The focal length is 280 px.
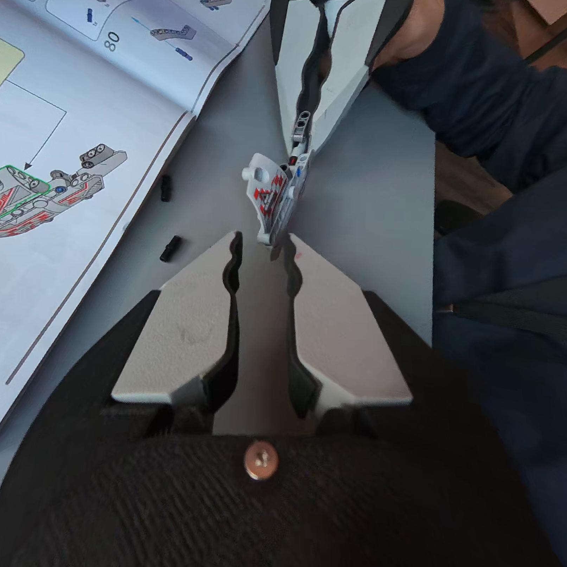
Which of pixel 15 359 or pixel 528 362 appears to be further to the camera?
pixel 528 362

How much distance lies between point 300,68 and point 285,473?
8.61 inches

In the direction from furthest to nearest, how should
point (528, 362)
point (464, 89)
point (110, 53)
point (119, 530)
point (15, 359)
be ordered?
point (464, 89) → point (528, 362) → point (110, 53) → point (15, 359) → point (119, 530)

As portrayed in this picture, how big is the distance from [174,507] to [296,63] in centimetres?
22.9

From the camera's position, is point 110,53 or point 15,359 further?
point 110,53

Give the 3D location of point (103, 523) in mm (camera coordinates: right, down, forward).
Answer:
(-28, 36, 44)

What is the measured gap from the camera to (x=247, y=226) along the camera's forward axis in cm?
18.3

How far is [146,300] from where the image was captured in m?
0.09

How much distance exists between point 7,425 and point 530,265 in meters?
0.34

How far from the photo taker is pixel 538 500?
0.19 meters

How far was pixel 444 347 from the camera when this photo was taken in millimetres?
258

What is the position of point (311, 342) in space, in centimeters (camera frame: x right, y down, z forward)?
(0.7, 1.5, 7.9)

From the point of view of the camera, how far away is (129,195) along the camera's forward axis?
139 millimetres

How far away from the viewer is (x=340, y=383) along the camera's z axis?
0.07 metres

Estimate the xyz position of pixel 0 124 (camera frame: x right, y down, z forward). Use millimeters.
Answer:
(-134, -75, 118)

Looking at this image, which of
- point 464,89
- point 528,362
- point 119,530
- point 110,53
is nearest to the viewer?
point 119,530

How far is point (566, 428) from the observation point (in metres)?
0.20

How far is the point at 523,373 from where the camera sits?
0.22 meters

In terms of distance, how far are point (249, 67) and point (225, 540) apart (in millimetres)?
277

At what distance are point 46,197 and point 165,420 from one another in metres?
0.13

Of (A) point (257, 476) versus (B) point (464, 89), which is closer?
(A) point (257, 476)

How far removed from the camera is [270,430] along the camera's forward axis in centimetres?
16.1

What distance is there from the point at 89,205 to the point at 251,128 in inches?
5.08
